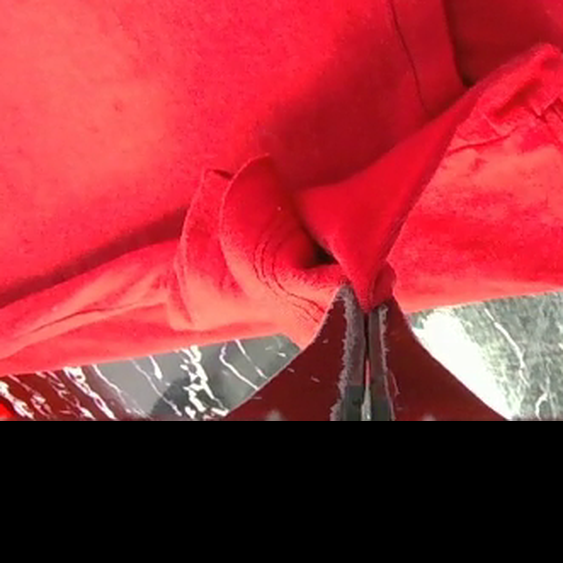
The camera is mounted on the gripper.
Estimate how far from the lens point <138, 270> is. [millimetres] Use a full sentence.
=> In this image, the depth of point <138, 270> is roughly 389 mm.
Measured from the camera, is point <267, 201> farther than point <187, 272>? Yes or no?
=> no
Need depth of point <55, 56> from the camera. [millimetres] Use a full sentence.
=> The range from the camera to point <55, 56> is 345 mm.
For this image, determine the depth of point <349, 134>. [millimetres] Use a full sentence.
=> The distance from the camera to point <349, 134> comes out to 284 mm.
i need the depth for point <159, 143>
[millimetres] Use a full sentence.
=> From where the picture was taken, point <159, 143> is about 346 mm away.
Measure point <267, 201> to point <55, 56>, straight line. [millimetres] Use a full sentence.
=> Point <267, 201> and point <55, 56> are 178 mm apart.
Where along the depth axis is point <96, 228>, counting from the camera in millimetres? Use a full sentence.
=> From the lens, point <96, 228> is about 421 mm away.
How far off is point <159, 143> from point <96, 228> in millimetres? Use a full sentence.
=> Measured in 3D, the distance from point <96, 228> to point <159, 143> is 101 mm.
